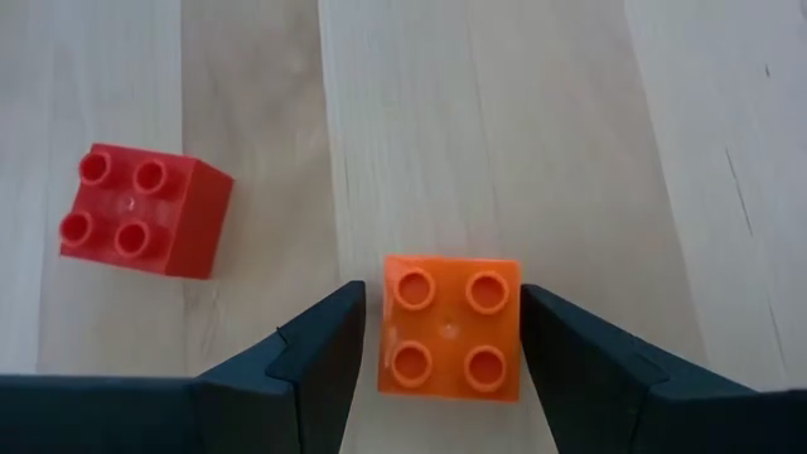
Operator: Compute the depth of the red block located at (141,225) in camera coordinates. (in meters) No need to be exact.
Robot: 0.10
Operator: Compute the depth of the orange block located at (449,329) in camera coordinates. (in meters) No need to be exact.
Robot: 0.09
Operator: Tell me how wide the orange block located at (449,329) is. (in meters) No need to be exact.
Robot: 0.03
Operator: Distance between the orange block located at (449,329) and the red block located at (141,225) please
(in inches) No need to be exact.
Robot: 3
